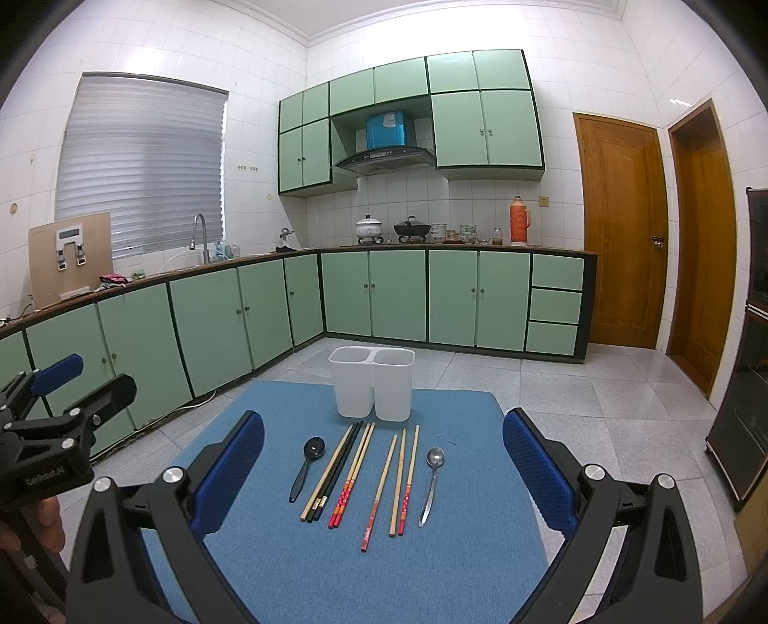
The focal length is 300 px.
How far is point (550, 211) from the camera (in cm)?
201.9
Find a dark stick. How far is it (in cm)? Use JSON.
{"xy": [358, 425], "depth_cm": 52.3}
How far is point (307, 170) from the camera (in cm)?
232.8
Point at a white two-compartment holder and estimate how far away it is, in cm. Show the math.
Location: (369, 376)
Edges: (333, 379), (412, 385)
Size in the image = √((412 − 333)² + (385 − 379)²) = 79 px
Real size ≈ 14.3 cm
Distance = focal length × real size / size in the image = 300 × 14.3 / 79 = 54.3 cm
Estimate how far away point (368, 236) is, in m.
2.418
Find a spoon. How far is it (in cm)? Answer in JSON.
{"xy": [436, 456], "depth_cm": 43.0}
